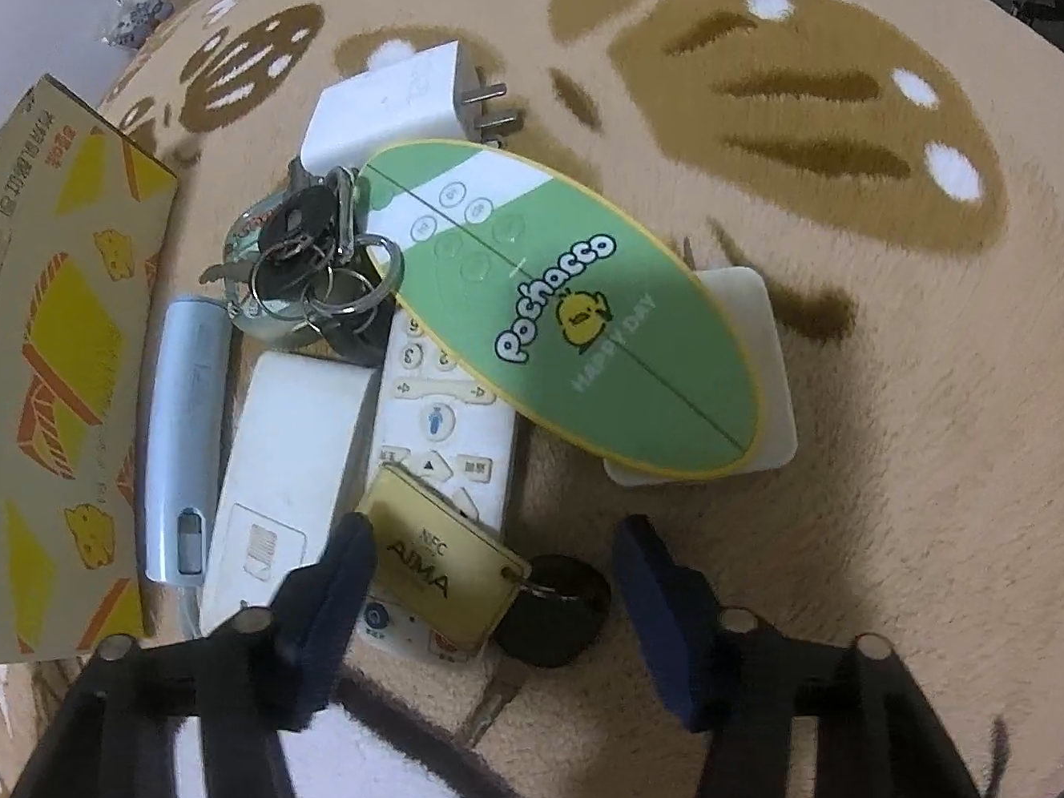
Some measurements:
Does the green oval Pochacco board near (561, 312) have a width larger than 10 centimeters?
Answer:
No.
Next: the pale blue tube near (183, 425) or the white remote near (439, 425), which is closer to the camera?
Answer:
white remote
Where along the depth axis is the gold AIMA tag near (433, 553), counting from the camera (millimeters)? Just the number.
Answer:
117
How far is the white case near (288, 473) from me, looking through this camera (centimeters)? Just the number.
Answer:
14.2
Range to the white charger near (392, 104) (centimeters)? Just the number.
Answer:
14.8
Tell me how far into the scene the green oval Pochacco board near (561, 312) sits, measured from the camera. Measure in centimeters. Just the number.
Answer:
11.2
